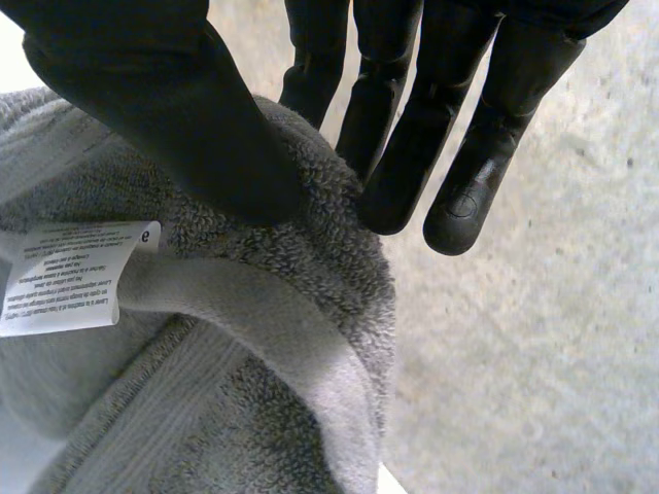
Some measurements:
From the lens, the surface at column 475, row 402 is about 0.640 m away.
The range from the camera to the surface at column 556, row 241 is 0.595 m.
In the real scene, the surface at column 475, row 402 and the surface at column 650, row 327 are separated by 0.267 m, point to point.
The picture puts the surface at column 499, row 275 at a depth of 0.621 m.
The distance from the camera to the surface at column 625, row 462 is 0.579 m.
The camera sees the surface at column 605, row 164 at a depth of 0.571 m.
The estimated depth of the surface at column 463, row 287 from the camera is 0.638 m.
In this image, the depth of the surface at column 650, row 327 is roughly 0.561 m.
